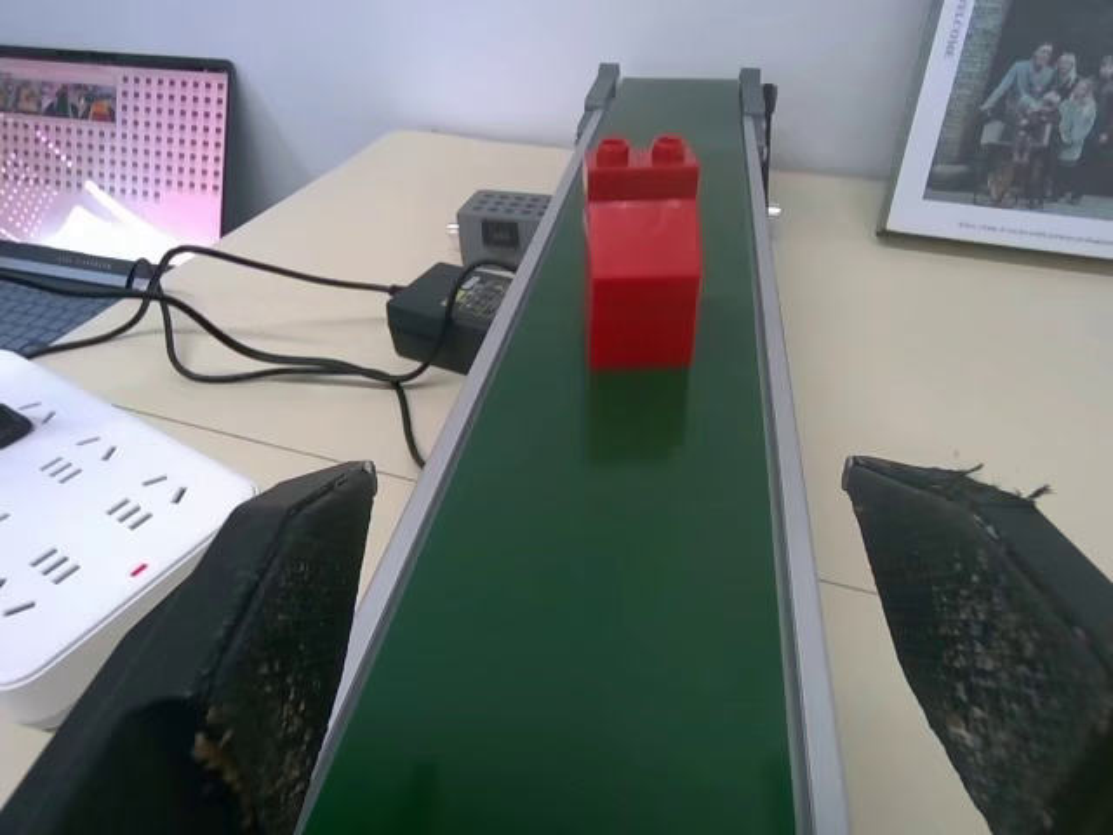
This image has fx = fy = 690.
The actual length of the block is close to 0.064 metres.
Edge to edge, the block spans 0.032 metres.
Of the conveyor and the block, the camera is farther from the block.
